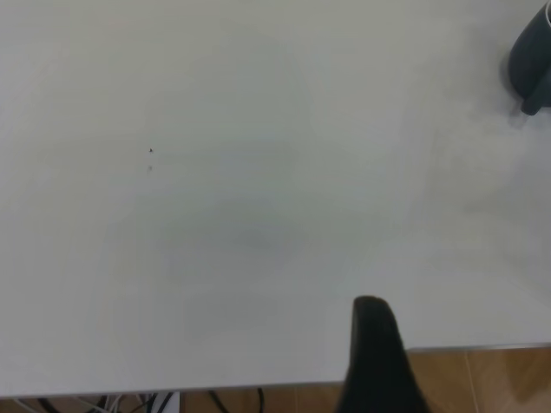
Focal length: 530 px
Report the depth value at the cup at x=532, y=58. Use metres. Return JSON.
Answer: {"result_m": 0.526}
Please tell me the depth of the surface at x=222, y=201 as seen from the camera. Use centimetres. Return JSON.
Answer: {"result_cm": 51.2}
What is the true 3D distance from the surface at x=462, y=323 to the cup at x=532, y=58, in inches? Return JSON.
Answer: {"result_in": 10.6}
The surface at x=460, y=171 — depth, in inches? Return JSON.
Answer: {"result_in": 21.0}
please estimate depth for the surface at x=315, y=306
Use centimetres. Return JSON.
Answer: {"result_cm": 47.4}
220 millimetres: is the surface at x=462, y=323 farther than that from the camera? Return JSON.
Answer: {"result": true}
